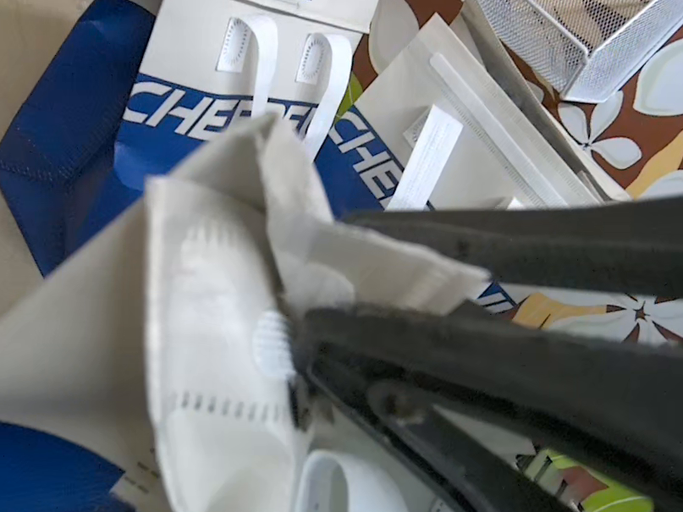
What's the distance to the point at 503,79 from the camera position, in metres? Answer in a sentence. The picture puts the point at 503,79 at a depth of 0.469 meters.
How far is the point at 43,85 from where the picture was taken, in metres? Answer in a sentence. The point at 43,85 has a depth from the camera of 0.370 meters.
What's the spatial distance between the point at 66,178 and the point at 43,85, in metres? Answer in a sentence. The estimated distance from the point at 43,85 to the point at 66,178 is 0.063 meters.
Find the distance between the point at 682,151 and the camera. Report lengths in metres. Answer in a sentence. Looking through the camera, the point at 682,151 is about 0.616 meters away.
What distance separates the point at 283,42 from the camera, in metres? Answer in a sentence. In this image, the depth of the point at 283,42 is roughly 0.383 meters.
